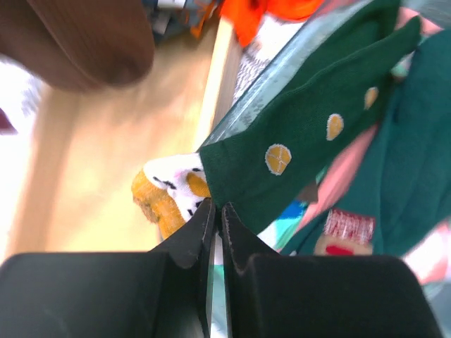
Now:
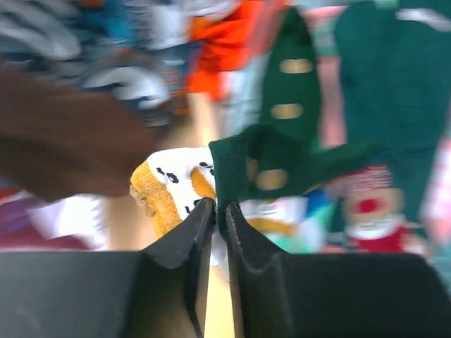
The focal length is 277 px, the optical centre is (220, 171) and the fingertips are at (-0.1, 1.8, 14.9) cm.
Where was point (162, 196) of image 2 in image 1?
[164, 201]
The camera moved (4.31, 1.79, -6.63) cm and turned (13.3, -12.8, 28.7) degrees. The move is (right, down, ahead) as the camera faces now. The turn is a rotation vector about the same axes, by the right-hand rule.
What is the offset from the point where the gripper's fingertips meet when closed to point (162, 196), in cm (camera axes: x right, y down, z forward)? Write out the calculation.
Same point in image 1: (164, 201)
Lens distortion: small
Without the rotation = (164, 201) rotated by (-13.3, 12.8, -28.7) degrees = (262, 275)
Shift in x = 262 − 162 = 100 px
Pixels from centre = 262 − 220 = 42 px
Depth = (focal length × move right − pixels from centre × move ahead) ÷ shift = (277 × 4.31 − 42 × (-6.63)) ÷ 100 = (1193.87 − (-278.46)) ÷ 100 = 1472.33 ÷ 100 = 14.7 cm
Right of the camera = (x − centre x) × depth ÷ focal length = (162 − 220) × 14.7 ÷ 277 = -3.1 cm
Down from the camera = (y − centre y) × depth ÷ focal length = (196 − 171) × 14.7 ÷ 277 = 1.3 cm
From the fingertips = (right, down, depth) − fingertips = (-3.1, 1.3, 14.7) − (-0.1, 1.8, 14.9) = (-3.0, -0.5, -0.2) cm
Between the fingers? maybe
